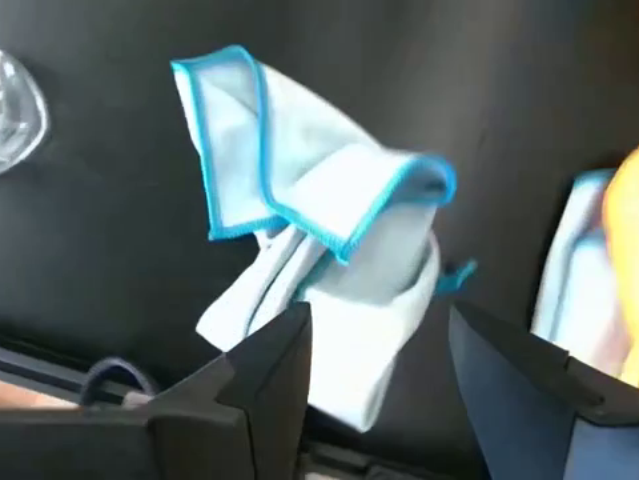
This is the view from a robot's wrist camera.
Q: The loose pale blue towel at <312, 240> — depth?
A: about 20.8 cm
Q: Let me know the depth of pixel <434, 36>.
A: about 26.4 cm
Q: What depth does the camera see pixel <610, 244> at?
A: about 23.4 cm
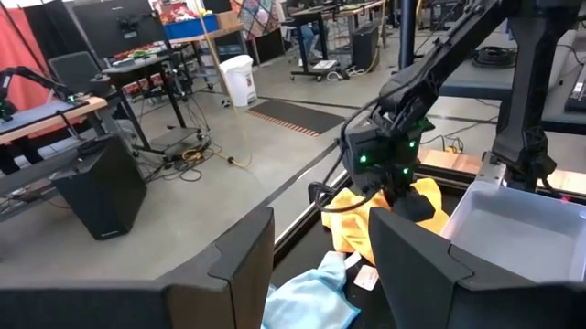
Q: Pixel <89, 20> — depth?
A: about 253.7 cm
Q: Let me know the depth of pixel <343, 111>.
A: about 346.0 cm
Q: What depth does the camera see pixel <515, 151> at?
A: about 55.9 cm
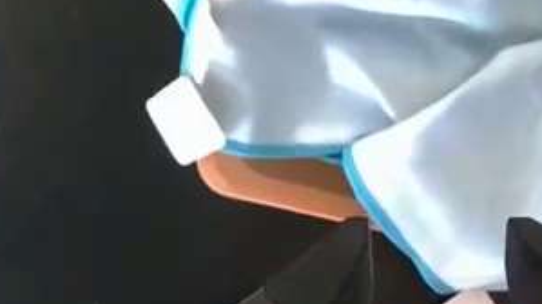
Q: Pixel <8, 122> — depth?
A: about 38.5 cm
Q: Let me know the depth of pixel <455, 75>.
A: about 26.4 cm
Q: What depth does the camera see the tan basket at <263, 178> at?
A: about 30.2 cm
